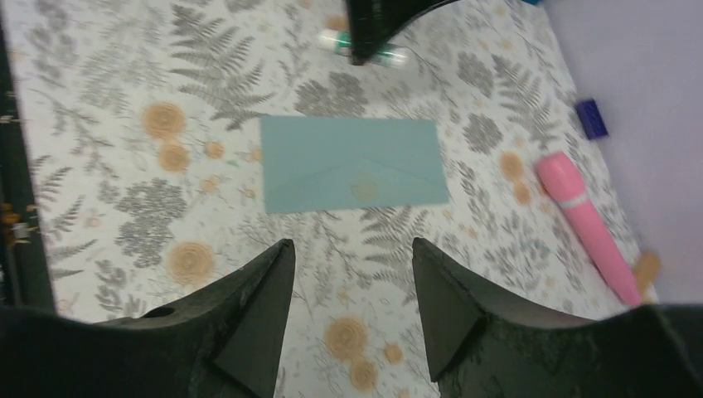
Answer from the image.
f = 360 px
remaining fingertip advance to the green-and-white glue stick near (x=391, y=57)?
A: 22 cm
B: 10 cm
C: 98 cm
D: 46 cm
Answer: A
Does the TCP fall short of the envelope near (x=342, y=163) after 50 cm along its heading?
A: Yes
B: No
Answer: B
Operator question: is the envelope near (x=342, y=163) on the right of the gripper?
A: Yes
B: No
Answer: B
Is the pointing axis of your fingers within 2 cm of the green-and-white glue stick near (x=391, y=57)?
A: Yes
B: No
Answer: B
